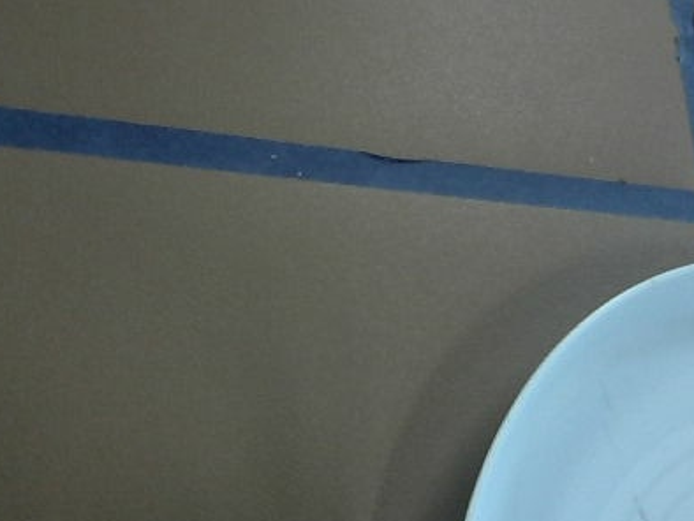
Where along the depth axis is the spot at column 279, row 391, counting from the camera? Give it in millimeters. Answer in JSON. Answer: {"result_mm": 182}
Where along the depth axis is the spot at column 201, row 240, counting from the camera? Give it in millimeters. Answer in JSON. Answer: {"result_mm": 189}
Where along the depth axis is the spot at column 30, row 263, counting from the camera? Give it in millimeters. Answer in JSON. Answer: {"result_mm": 178}
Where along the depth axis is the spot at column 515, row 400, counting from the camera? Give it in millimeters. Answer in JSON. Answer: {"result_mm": 194}
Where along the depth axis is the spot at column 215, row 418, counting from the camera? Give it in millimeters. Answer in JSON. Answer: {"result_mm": 177}
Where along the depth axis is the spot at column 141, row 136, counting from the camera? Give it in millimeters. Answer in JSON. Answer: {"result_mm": 193}
